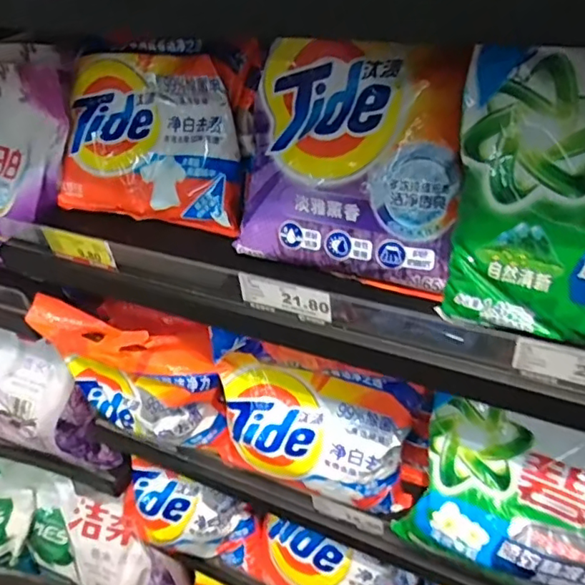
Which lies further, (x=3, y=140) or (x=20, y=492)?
(x=20, y=492)

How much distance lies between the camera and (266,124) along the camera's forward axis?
561 millimetres

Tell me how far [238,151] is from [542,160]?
1.098ft

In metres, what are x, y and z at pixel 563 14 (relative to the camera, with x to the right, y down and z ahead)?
(0.205, -0.210, 0.430)

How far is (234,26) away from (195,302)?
28.8cm

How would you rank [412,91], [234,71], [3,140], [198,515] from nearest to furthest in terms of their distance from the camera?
[412,91]
[234,71]
[3,140]
[198,515]

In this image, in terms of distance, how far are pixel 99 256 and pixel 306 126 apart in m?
0.258

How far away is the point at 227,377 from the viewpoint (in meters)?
0.682

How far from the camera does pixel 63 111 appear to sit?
67.1 cm

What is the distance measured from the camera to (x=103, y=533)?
1125mm

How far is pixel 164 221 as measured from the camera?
667mm

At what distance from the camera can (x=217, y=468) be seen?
780 mm

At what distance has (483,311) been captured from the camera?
46.7 cm

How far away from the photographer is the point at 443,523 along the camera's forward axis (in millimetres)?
561

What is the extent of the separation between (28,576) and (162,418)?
3.205ft

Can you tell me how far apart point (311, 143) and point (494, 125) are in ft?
0.542

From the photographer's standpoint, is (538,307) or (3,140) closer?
(538,307)

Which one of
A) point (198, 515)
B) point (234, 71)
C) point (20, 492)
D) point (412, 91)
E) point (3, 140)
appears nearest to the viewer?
point (412, 91)

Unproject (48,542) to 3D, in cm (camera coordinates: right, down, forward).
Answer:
(-56.4, 57.9, 131.9)

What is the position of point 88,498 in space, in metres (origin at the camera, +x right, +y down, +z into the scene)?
(-0.410, 0.413, 1.142)

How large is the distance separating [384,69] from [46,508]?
127.9 cm

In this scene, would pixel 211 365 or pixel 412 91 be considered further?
pixel 211 365

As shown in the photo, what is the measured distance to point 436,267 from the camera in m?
0.501
